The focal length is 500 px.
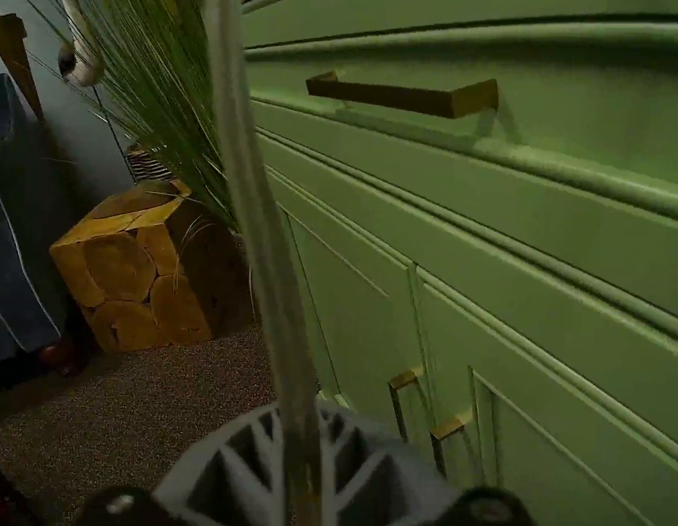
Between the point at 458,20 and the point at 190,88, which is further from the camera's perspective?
the point at 190,88

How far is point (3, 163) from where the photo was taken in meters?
1.203

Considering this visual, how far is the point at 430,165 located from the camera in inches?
9.86

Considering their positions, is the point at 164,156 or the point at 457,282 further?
the point at 164,156

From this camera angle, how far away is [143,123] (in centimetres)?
123.7

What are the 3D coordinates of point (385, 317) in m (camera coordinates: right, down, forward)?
(0.039, 0.045, 0.409)

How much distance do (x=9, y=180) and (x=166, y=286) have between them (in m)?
0.524

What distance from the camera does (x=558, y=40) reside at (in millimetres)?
150

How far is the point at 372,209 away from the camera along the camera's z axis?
342 mm

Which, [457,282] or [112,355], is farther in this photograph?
[112,355]

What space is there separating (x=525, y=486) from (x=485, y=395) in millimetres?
63

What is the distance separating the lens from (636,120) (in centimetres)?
14.0

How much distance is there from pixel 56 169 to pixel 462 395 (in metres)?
1.946

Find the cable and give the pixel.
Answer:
(246, 122)

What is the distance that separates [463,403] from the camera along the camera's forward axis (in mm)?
325

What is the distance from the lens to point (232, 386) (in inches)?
43.20

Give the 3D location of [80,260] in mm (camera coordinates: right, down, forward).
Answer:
(-669, -9, 1218)

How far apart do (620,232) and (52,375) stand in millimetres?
1484
